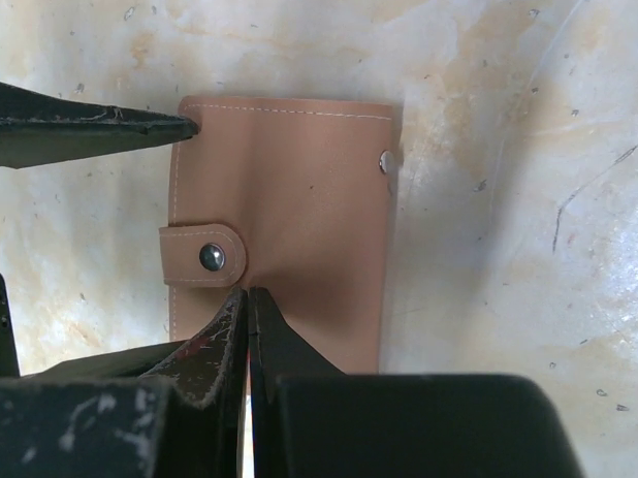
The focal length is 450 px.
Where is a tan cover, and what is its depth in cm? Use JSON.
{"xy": [280, 196], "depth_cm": 14.5}
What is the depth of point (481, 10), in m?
0.114
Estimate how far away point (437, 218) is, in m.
0.131
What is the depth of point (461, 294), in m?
0.132
